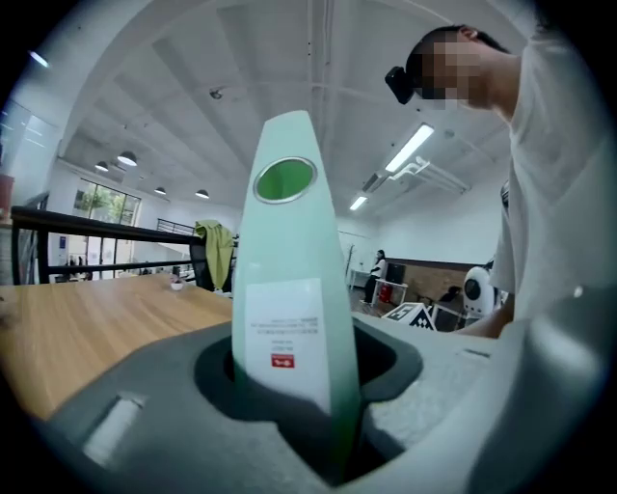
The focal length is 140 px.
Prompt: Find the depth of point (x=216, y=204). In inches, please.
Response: Depth: 224.7 inches.

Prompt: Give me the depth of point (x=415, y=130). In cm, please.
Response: I'd say 132.5 centimetres.

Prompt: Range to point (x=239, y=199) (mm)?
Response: Roughly 5758 millimetres from the viewpoint.

